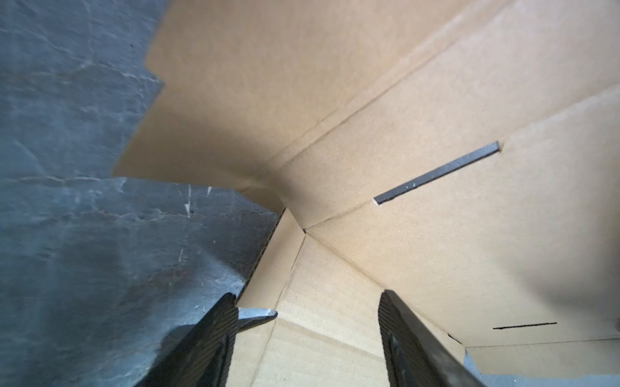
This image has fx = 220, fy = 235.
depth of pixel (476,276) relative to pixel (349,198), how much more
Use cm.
Around 4.8 centimetres, I think.
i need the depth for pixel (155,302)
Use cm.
It's roughly 9.5 centimetres from the lens.
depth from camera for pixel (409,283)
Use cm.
Depth: 18.9 centimetres.
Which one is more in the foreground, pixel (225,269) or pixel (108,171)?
Closer: pixel (108,171)
